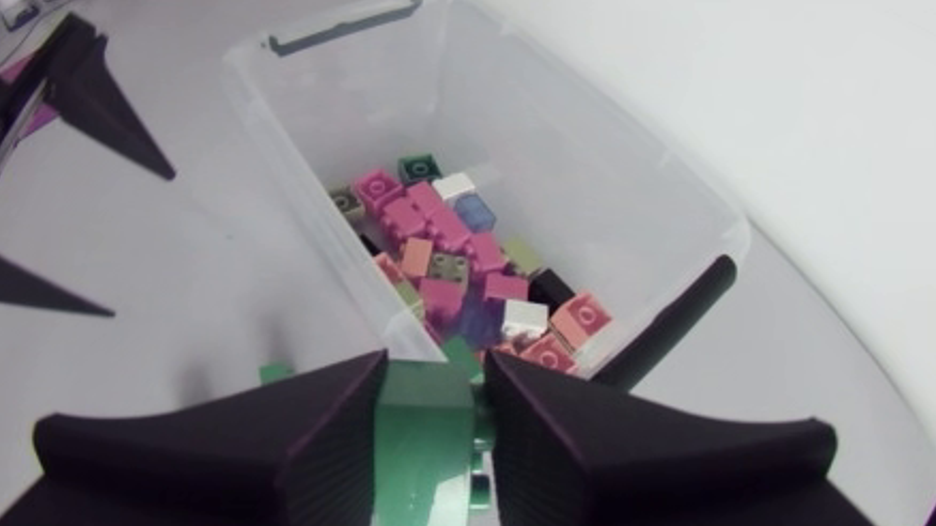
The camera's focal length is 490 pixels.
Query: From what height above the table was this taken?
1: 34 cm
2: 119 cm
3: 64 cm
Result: 1
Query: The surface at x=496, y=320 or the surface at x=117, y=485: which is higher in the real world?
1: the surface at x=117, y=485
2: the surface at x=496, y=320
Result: 1
